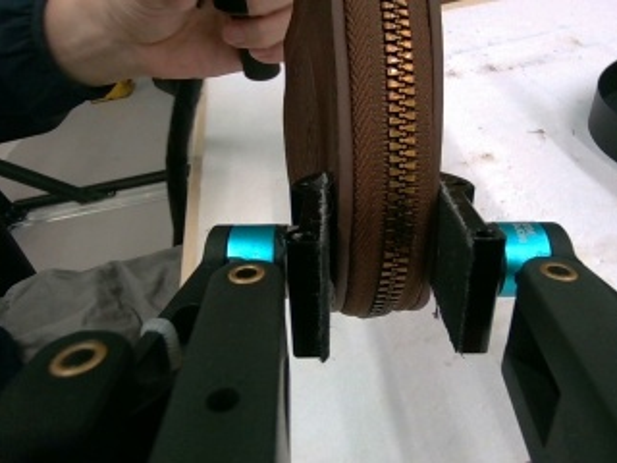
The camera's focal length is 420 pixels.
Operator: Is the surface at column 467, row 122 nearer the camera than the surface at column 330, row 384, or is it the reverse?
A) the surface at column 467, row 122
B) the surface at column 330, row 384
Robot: B
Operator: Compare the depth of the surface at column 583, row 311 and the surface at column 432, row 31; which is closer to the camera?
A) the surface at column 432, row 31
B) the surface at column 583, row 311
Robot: B
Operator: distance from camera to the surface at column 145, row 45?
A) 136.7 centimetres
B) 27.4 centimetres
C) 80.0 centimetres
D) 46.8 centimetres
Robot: B
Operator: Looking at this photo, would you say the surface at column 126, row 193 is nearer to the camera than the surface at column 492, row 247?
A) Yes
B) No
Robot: B
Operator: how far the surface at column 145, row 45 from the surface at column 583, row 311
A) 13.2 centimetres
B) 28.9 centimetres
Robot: B
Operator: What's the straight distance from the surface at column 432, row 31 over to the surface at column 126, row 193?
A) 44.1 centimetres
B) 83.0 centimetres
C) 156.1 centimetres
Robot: C
